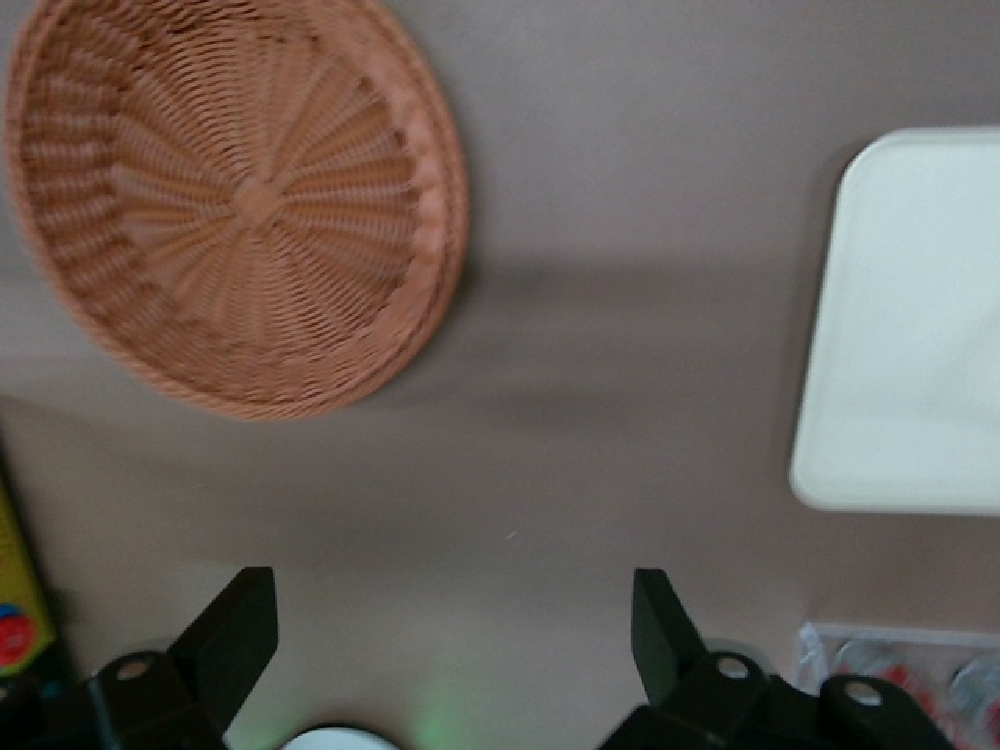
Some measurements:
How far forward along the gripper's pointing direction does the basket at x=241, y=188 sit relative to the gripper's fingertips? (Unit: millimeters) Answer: 281
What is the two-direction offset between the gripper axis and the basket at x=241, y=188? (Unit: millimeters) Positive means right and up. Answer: [-168, 143]
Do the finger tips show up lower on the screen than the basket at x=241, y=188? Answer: yes
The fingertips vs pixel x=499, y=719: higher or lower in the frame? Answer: higher
